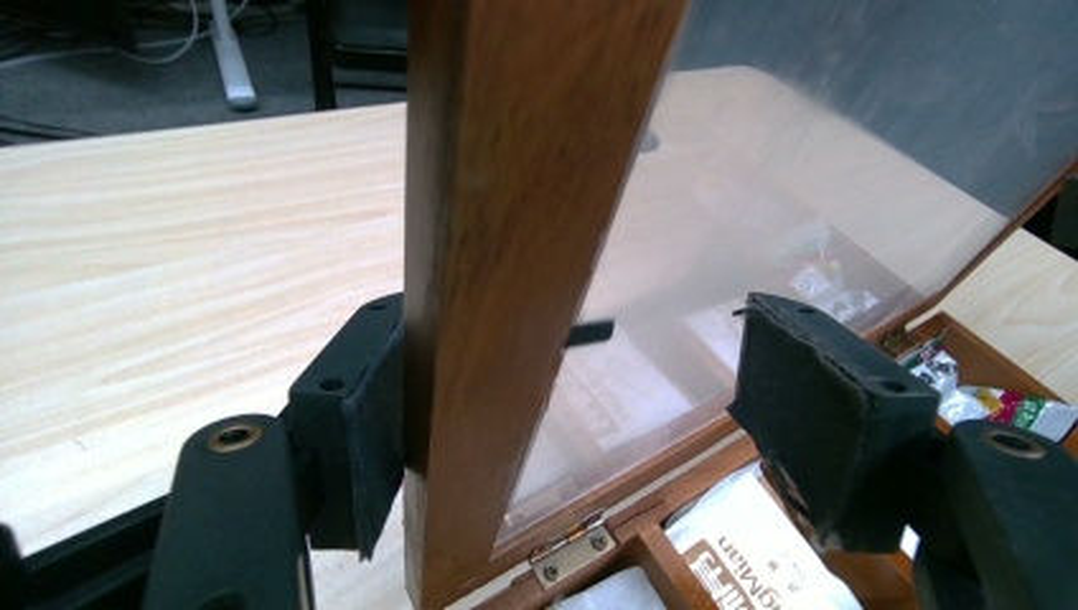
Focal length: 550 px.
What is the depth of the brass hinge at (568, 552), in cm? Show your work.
Actual span ≈ 2.2 cm
Edge pixels: (536, 573), (605, 529)
Span in pixels = √((605 − 536)² + (573 − 529)²) = 82 px
Depth = focal length × actual span ÷ span in pixels = 550 × 2.2 ÷ 82 = 14.8 cm
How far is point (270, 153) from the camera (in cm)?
32.6
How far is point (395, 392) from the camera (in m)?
0.080
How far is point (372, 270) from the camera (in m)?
0.275
